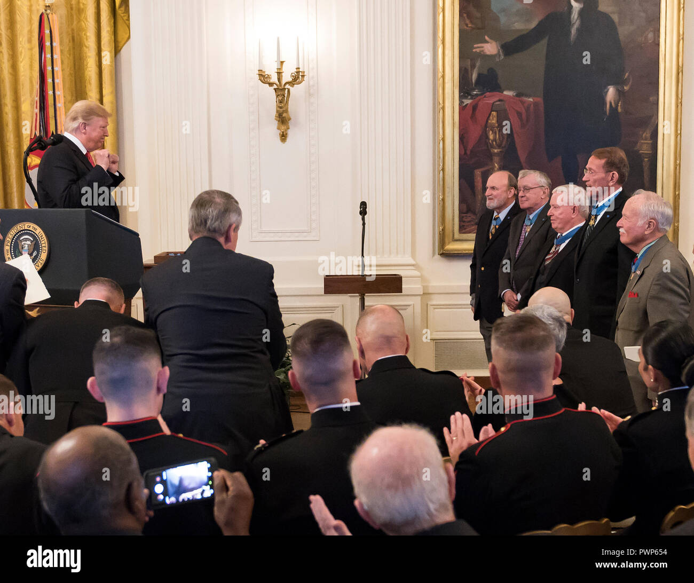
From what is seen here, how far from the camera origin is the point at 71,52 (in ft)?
20.5

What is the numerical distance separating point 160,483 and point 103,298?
4.08 feet

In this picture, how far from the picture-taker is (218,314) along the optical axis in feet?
8.76

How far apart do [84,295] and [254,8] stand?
169 inches

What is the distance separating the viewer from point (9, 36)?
20.3 ft

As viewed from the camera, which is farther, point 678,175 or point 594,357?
point 678,175

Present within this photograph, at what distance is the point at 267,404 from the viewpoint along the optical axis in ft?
8.73

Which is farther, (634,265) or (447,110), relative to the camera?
(447,110)

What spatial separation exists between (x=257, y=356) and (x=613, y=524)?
1.53 m

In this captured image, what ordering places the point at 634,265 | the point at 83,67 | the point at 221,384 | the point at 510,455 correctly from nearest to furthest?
the point at 510,455 → the point at 221,384 → the point at 634,265 → the point at 83,67

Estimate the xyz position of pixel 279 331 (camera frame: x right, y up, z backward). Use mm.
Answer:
(-268, -160, -2855)

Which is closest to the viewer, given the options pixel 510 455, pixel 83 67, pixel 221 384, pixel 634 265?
pixel 510 455

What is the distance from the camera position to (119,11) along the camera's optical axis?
6.35 metres

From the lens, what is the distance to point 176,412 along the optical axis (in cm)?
258

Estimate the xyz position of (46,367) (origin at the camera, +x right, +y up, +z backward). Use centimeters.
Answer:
(-113, -29, -272)

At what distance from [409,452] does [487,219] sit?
4.42 m

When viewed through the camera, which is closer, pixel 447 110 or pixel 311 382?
pixel 311 382

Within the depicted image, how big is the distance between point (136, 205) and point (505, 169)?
3.36m

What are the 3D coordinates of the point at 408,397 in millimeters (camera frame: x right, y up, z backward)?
(225, -386, -2627)

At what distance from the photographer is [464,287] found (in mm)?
6586

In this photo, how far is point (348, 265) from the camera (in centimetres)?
651

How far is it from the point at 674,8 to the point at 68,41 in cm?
530

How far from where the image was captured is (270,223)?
6512 millimetres
